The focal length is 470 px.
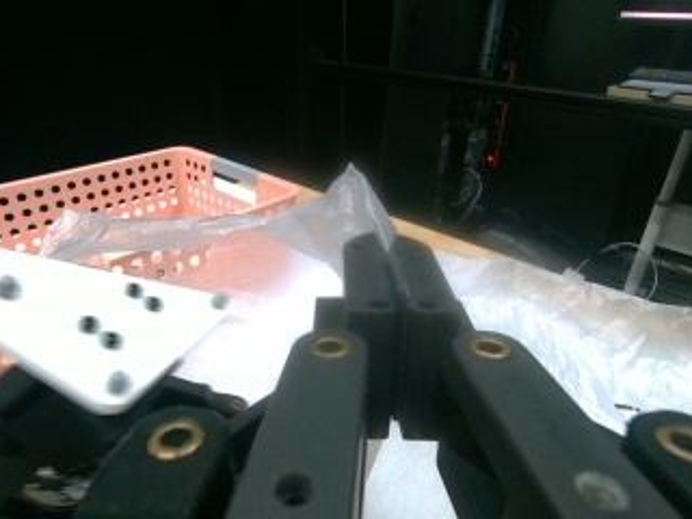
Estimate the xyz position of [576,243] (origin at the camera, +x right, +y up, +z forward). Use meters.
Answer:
(0.858, 0.061, 1.747)

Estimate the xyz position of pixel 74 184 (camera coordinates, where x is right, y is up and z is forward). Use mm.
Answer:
(-269, 74, 464)

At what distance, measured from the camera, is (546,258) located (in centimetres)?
178.9

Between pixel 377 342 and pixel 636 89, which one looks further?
pixel 636 89

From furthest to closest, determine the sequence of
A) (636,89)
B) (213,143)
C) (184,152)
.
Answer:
(213,143), (636,89), (184,152)

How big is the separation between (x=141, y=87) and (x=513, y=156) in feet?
4.595

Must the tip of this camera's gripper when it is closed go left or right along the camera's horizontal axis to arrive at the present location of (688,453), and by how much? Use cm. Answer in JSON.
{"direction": "right", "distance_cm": 3.2}

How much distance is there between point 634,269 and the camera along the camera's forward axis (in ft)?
4.979

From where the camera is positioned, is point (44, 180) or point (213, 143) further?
point (213, 143)

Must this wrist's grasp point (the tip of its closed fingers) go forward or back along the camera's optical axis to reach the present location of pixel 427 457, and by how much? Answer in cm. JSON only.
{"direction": "forward", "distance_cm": 15.4}

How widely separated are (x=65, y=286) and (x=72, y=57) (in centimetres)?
115.3

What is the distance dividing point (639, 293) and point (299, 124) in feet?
4.104

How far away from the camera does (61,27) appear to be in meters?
1.007

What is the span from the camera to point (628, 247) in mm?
1569

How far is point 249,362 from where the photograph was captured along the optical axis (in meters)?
0.338

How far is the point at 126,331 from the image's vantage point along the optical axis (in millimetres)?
128

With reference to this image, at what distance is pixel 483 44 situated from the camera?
187.6 centimetres

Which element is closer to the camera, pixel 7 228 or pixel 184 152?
pixel 7 228

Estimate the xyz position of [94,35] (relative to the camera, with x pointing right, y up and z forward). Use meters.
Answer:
(-0.576, 0.512, 1.065)

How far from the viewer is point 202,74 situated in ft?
4.302

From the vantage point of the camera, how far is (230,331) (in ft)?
1.197

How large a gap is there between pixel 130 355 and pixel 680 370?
0.332 meters

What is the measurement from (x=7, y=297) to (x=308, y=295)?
294 mm

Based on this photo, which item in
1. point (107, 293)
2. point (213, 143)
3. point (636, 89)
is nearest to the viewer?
point (107, 293)

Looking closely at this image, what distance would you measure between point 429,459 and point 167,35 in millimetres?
1276

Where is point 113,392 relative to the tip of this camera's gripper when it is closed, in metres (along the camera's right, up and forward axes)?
(-0.066, -0.027, 0.004)

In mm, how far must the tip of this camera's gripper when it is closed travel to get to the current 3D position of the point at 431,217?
1926
